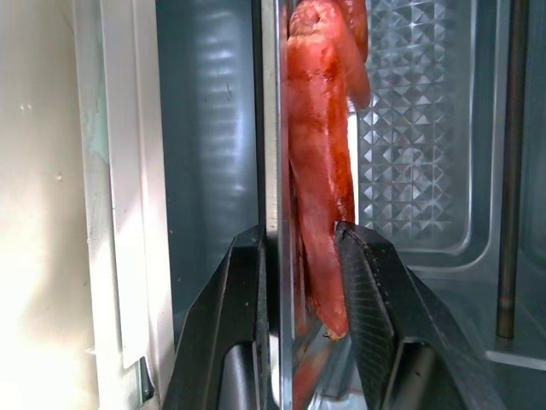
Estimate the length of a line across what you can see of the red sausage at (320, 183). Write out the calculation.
Real size ≈ 9.2 cm
Endpoints: (311, 33), (331, 336)
Size in pixels = √((331 - 311)² + (336 - 33)²) = 304 px
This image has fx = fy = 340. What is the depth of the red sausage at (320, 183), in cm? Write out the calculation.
Depth = focal length · real size / size in pixels = 340 · 9.2 / 304 = 10.3 cm
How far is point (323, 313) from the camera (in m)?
0.106
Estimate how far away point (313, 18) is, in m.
0.096
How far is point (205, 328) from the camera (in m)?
0.062
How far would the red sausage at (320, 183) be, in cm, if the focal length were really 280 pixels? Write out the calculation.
Depth = focal length · real size / size in pixels = 280 · 9.2 / 304 = 8.5 cm
